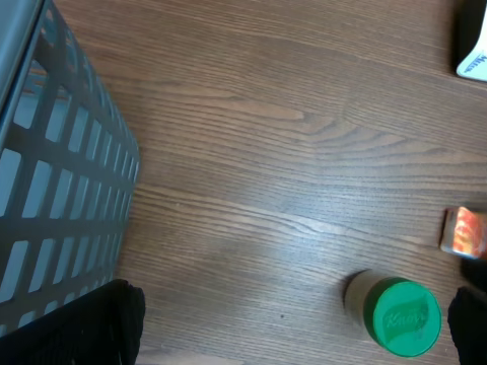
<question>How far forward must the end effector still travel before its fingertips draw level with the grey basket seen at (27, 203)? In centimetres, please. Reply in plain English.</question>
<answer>Along where the gripper points, the separation between its tips and the grey basket seen at (27, 203) is 5.3 cm.</answer>
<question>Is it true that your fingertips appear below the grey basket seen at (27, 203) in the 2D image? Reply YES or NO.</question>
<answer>YES.</answer>
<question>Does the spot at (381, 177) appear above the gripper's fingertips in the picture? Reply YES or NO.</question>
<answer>YES.</answer>
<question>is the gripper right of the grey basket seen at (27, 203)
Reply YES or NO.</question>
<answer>YES.</answer>
